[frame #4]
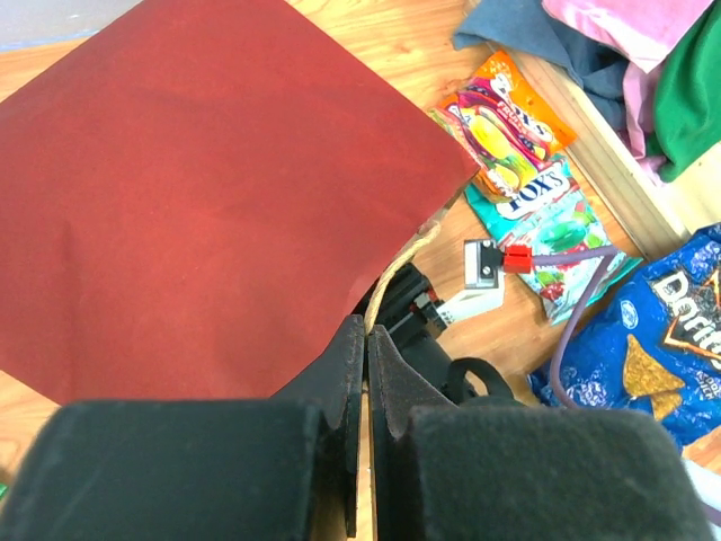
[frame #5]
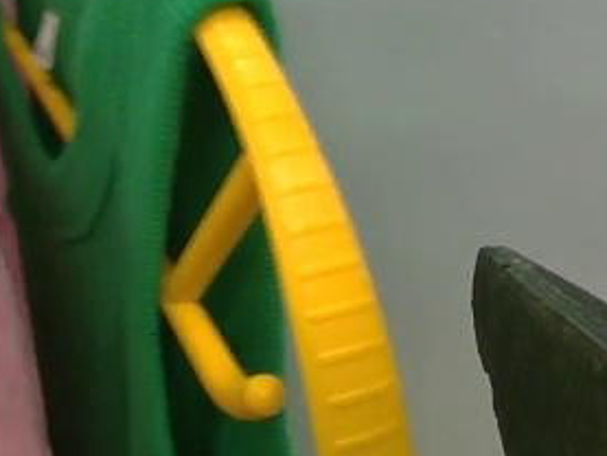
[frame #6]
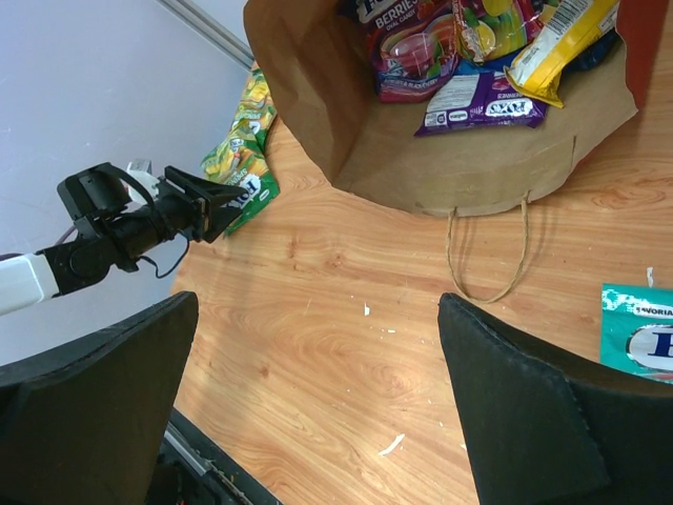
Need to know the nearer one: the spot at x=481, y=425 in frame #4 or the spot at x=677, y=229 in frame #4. spot at x=481, y=425 in frame #4
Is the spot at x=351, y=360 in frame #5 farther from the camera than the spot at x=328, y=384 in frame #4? Yes.
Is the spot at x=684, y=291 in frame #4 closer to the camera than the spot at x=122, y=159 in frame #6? Yes.
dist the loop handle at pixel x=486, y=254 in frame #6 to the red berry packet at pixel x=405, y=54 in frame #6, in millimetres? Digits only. 246
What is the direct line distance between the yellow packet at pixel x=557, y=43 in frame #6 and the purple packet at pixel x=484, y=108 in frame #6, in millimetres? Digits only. 87
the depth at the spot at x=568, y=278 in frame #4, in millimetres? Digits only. 455
